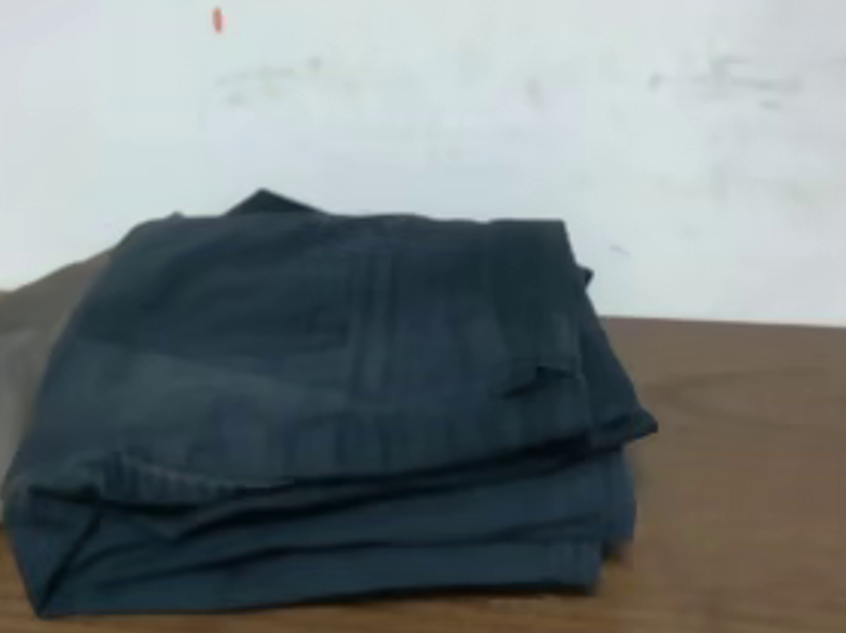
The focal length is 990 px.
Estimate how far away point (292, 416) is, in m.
0.384
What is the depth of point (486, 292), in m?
0.482
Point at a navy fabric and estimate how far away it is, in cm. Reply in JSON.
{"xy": [338, 419], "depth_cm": 38.4}
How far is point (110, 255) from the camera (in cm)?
54.8
